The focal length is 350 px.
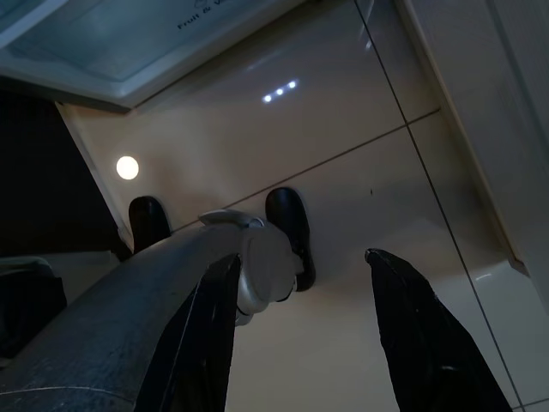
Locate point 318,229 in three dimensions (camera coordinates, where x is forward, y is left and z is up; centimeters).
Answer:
(63.6, -8.0, -5.3)

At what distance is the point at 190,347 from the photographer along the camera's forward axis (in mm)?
73

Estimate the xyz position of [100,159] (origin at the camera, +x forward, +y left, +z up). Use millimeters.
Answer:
(653, 331, 78)

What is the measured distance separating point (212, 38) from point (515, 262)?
0.613 meters

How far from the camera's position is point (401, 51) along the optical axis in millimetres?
575

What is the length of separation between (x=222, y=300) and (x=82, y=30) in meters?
0.460

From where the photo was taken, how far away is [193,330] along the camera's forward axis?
0.253 feet

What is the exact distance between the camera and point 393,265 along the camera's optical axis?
96mm

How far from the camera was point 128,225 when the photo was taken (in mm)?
685

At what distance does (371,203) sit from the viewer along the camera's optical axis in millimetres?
616

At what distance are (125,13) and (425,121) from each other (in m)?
0.478

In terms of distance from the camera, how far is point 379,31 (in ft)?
1.884

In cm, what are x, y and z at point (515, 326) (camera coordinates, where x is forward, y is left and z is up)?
(60.7, -42.4, -22.3)

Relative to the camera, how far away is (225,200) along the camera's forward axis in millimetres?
646

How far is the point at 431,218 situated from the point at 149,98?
55.3 centimetres

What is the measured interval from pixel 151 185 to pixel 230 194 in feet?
0.506

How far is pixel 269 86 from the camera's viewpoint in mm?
609
